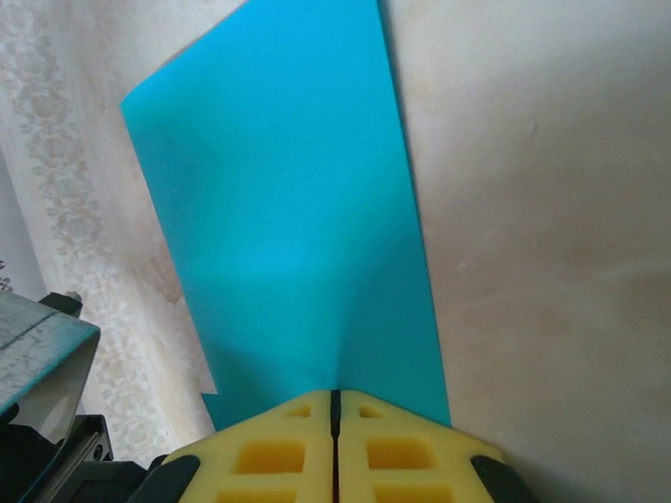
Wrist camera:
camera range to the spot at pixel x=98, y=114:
18.0 centimeters
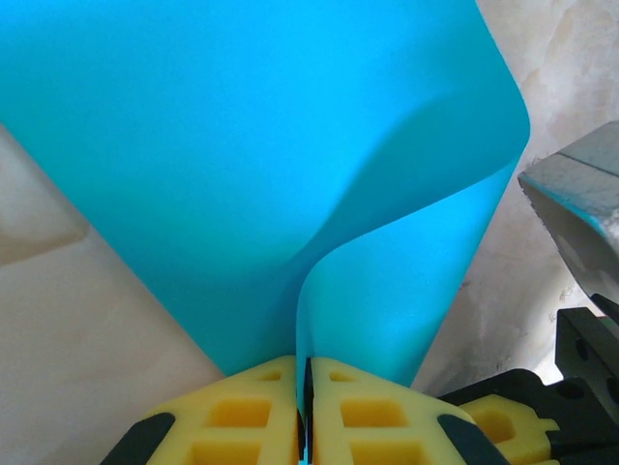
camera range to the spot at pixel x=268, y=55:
7.1 centimeters
